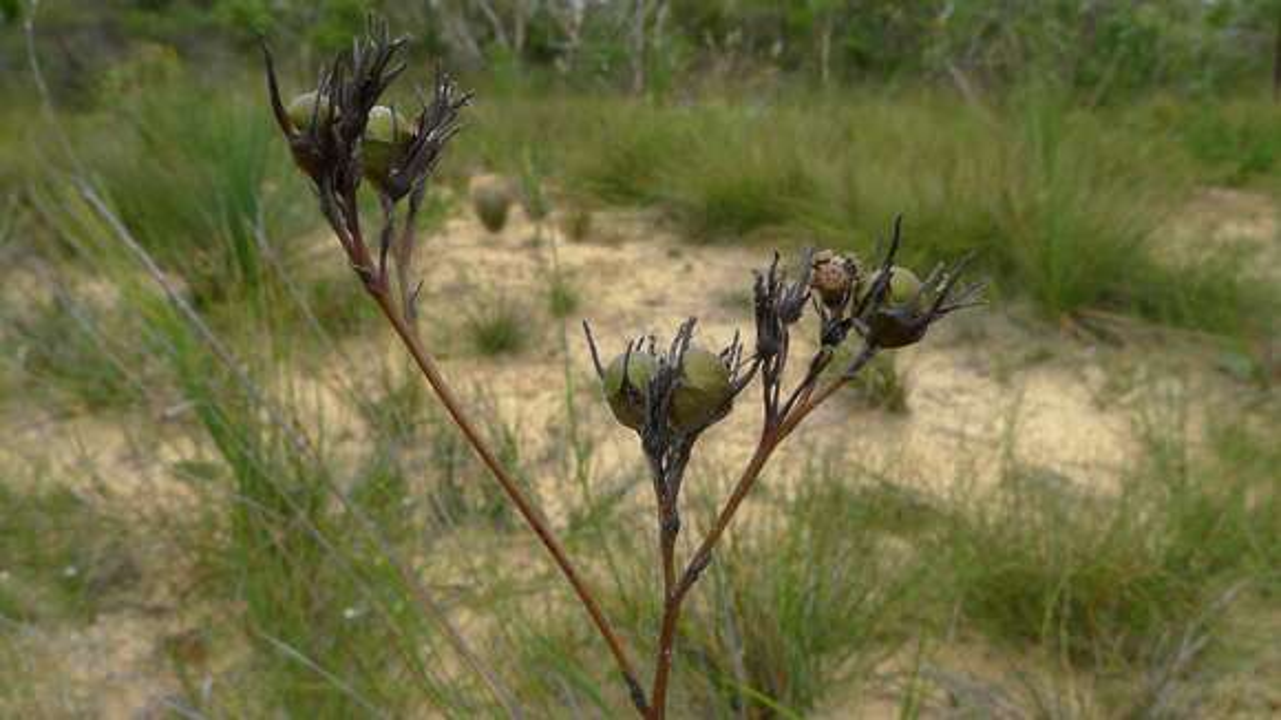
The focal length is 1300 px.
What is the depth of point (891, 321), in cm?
19.1
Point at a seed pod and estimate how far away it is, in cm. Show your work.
Location: (701, 389)
Endpoints: (687, 431), (710, 352)
Size in pixels = √((710 - 687)² + (431 - 352)²) = 82 px
True size ≈ 1.2 cm
Depth = focal length · true size / size in pixels = 1300 · 1.2 / 82 = 19.0 cm
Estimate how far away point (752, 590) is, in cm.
28.1
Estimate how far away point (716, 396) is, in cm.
18.9
